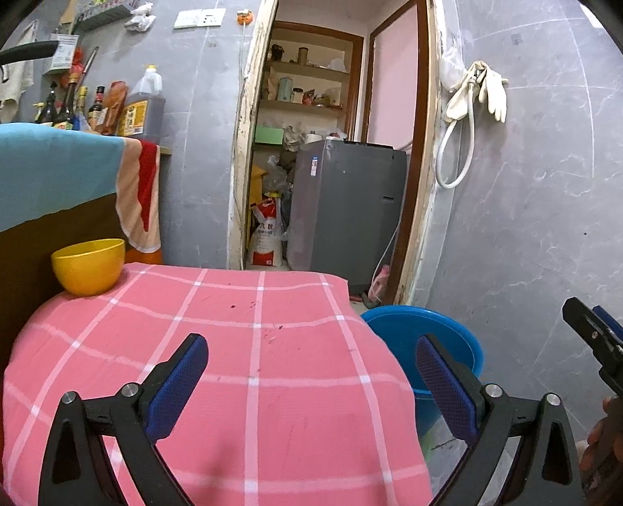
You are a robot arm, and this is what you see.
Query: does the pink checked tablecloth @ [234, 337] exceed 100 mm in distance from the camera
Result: yes
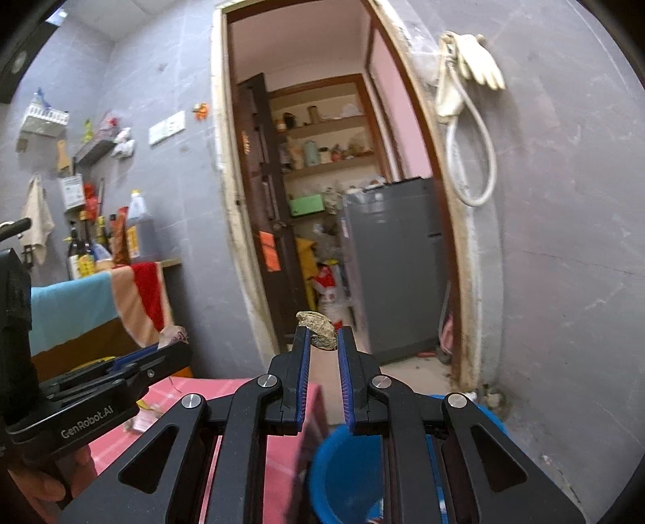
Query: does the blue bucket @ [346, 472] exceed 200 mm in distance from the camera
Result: yes
